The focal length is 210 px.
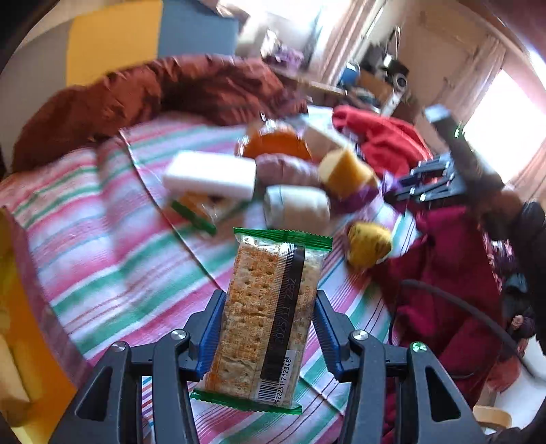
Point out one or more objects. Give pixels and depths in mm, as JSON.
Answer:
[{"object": "striped cloth", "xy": [102, 259], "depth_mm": 164}, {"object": "cracker packet", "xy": [266, 317], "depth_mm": 99}]

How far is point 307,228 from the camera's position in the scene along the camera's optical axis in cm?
24.6

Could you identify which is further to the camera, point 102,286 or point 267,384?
point 102,286

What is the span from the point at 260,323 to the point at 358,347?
4.9 centimetres

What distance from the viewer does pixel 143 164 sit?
245mm

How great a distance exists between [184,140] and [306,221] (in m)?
0.239

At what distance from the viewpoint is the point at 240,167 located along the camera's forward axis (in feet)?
0.784

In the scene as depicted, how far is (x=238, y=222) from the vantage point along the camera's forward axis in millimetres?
239

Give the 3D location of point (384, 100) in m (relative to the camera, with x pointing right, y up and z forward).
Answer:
(1.159, 1.367, 1.523)

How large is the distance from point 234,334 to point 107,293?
0.144m

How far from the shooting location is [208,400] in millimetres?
80

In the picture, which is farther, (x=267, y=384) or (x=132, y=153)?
(x=132, y=153)

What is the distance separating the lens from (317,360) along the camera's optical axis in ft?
0.565

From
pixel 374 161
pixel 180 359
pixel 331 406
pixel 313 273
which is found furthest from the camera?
pixel 374 161

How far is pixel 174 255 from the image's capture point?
193mm

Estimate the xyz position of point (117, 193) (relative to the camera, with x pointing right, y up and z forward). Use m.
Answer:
(-0.193, 0.057, 0.212)

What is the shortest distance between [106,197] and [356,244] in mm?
319

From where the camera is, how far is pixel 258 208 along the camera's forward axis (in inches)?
10.33
